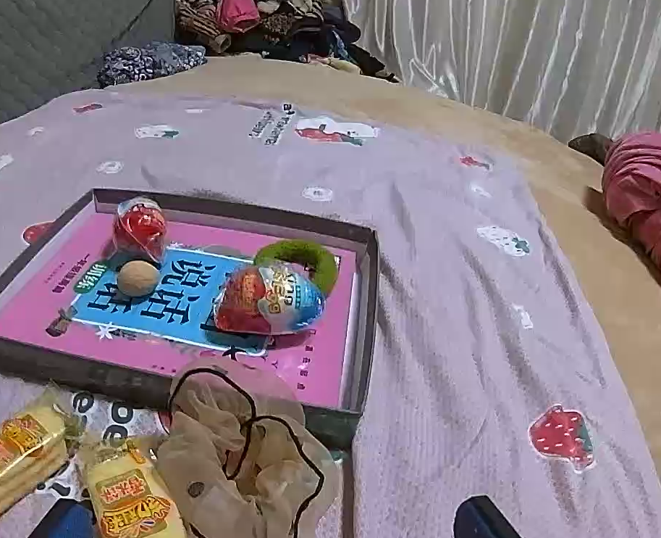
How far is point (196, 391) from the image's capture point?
218 millimetres

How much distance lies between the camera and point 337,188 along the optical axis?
0.555 meters

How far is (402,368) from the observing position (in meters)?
0.327

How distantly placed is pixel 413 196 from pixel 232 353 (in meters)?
0.354

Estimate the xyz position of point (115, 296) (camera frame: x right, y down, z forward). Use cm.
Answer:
(-17.9, 1.7, 34.4)

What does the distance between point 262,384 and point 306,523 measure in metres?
0.077

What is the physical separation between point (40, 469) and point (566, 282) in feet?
1.787

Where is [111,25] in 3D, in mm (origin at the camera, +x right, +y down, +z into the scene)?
(-617, -794, 1102)

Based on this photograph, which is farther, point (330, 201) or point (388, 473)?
point (330, 201)

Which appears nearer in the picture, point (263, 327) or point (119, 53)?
point (263, 327)

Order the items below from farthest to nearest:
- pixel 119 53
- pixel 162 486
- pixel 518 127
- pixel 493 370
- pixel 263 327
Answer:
pixel 518 127 > pixel 119 53 > pixel 493 370 > pixel 263 327 > pixel 162 486

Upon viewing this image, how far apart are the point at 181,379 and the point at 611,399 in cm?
37.6

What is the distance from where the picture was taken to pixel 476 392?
12.54 inches

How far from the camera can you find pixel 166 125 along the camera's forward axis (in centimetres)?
69.1

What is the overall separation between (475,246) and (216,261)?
0.296 metres

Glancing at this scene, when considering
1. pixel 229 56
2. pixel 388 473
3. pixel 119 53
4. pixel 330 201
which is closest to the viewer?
pixel 388 473

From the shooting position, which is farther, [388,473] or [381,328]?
[381,328]

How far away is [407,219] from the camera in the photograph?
1.688 feet

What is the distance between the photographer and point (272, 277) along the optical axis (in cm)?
31.2

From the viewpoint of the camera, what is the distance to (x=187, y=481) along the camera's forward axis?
0.604 ft

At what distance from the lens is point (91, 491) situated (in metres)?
0.179

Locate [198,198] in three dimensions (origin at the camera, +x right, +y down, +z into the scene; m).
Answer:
(-0.132, -0.076, 0.441)

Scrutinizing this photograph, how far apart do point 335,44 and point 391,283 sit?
1.769m
